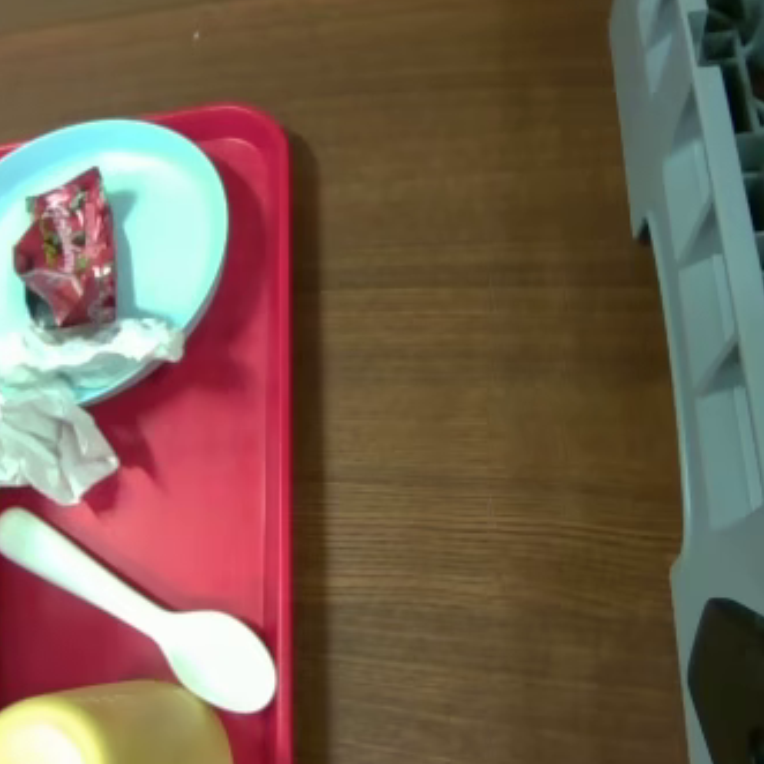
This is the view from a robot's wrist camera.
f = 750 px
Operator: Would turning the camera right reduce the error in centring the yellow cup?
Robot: No.
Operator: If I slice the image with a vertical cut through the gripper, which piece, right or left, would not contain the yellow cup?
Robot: Right.
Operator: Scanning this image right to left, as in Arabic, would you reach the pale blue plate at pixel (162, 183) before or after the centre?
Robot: After.
